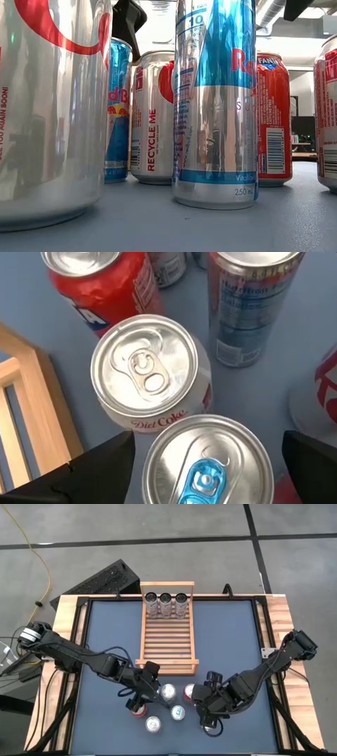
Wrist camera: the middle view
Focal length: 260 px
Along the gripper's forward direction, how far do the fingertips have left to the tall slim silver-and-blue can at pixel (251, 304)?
0.064 m
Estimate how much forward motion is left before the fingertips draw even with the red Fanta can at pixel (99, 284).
0.070 m
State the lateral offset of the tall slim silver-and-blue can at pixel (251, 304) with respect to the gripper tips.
right by 0.029 m
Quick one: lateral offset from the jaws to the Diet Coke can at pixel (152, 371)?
left by 0.026 m
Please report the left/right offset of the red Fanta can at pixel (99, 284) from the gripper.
left by 0.061 m
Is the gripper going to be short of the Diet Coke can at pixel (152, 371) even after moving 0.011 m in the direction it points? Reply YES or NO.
YES
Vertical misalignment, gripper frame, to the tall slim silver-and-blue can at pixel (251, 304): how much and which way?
up by 0.056 m
